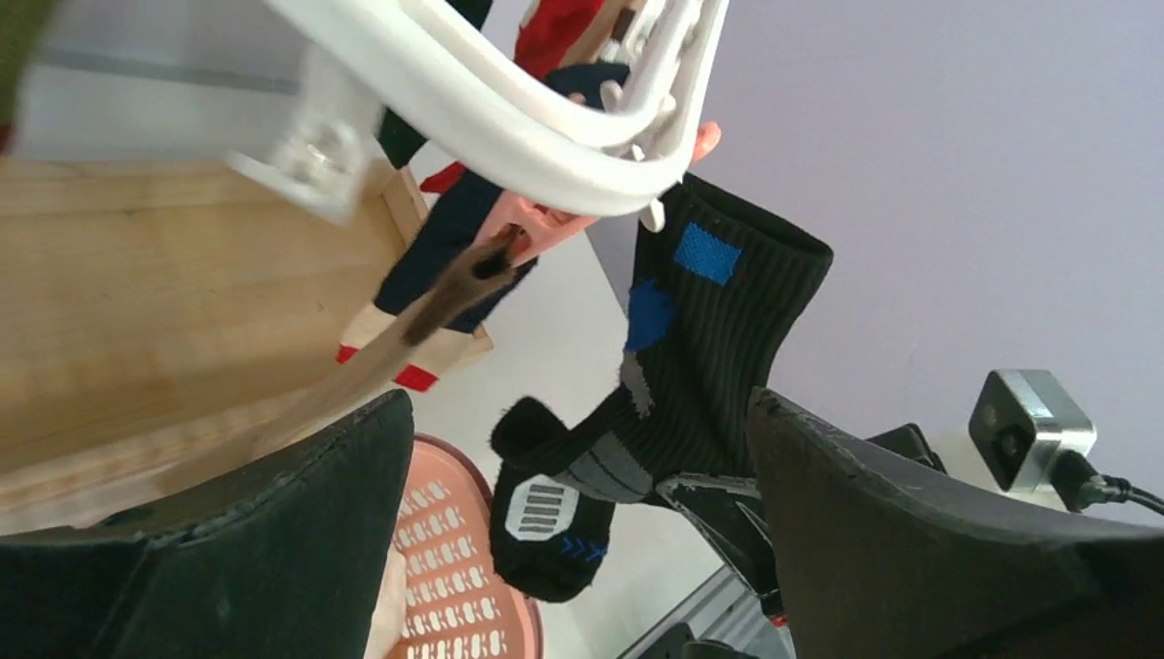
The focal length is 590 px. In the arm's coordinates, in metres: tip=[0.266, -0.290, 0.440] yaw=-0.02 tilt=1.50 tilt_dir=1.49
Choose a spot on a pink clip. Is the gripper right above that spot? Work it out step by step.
Pink clip: pixel (549, 234)
Spot straight below the gripper: (220, 617)
Gap right in the picture: about -0.012 m, ignoring height (the point only appears right of the landing spot because of the viewpoint)
Gap up in the picture: about 0.049 m
Picture right, in the arm's axes = (cos(yaw), sin(yaw)) = (cos(-0.02), sin(-0.02)) = (1.000, -0.020)
Picture up, in the arm's axes = (-sin(yaw), cos(yaw)) = (0.020, 1.000)
Move = gap right * picture right + gap up * picture up = -0.012 * (1.000, -0.020) + 0.049 * (0.020, 1.000) = (-0.011, 0.049) m
Target = tip + move = (0.266, -0.290) + (-0.011, 0.049) = (0.255, -0.241) m
Length of the move = sqrt((-0.011)^2 + 0.049^2) = 0.050 m
Lined up (within 0.02 m)? 0.050 >= 0.02, so no
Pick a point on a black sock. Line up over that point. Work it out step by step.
Black sock: pixel (714, 343)
Spot straight below the gripper: (220, 617)
Gap right in the picture: about 0.085 m
Gap up in the picture: about 0.062 m
Picture right, in the arm's axes = (cos(yaw), sin(yaw)) = (cos(-0.02), sin(-0.02)) = (1.000, -0.020)
Picture up, in the arm's axes = (-sin(yaw), cos(yaw)) = (0.020, 1.000)
Move = gap right * picture right + gap up * picture up = 0.085 * (1.000, -0.020) + 0.062 * (0.020, 1.000) = (0.086, 0.060) m
Target = tip + move = (0.266, -0.290) + (0.086, 0.060) = (0.352, -0.230) m
Length of the move = sqrt(0.086^2 + 0.060^2) = 0.105 m
Already lined up (within 0.02 m)? 0.105 >= 0.02, so no
